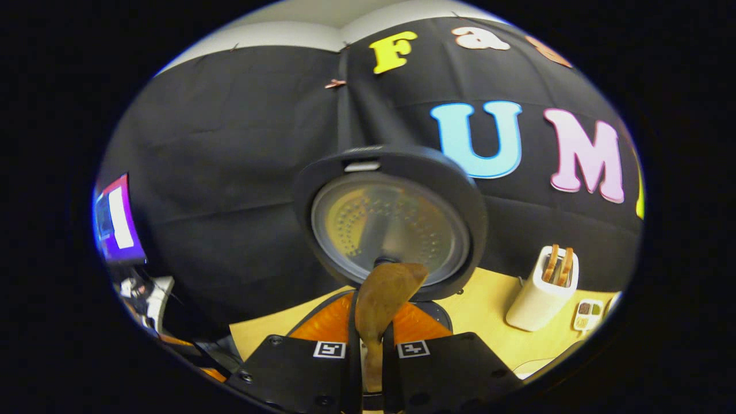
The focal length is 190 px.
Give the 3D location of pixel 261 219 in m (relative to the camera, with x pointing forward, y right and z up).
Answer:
(0.852, -0.559, -0.048)

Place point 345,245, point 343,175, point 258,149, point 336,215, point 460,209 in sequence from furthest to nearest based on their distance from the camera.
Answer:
point 258,149
point 345,245
point 336,215
point 343,175
point 460,209

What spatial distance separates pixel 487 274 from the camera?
19.54 inches

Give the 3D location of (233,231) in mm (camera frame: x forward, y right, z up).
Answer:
(739, -676, -114)

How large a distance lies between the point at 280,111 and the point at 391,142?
1.998 feet

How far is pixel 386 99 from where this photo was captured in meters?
0.660

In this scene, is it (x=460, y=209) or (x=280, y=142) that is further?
(x=280, y=142)

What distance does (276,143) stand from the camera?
78.5 cm

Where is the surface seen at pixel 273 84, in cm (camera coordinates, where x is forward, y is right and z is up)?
(63.8, -49.6, 75.2)

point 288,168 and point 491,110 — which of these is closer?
point 491,110

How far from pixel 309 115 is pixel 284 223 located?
674 millimetres

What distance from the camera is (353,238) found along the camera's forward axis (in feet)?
0.786

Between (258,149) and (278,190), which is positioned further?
(278,190)

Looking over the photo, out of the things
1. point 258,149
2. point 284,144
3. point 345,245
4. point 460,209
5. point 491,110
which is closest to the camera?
point 460,209

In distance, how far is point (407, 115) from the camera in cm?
61.2

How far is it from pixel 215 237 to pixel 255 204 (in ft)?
0.973

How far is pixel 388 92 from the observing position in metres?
0.641

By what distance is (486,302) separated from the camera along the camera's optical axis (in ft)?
1.261

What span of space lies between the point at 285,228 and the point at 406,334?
1.014 m

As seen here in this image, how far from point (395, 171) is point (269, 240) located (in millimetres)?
965

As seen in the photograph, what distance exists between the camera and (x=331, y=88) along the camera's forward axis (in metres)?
0.750

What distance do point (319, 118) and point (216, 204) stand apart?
2.280 feet

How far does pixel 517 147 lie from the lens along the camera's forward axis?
43.0 cm
